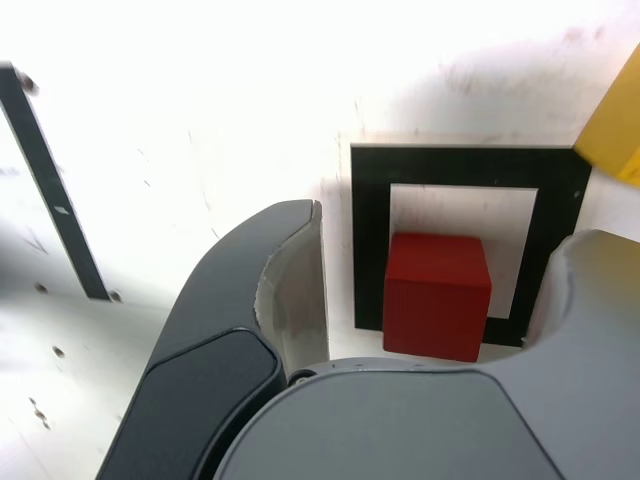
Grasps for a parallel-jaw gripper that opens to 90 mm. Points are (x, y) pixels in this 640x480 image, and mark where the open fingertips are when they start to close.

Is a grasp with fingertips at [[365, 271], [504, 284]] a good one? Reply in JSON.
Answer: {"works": true}

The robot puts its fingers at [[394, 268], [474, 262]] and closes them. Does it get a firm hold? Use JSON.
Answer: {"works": false, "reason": "too_narrow"}

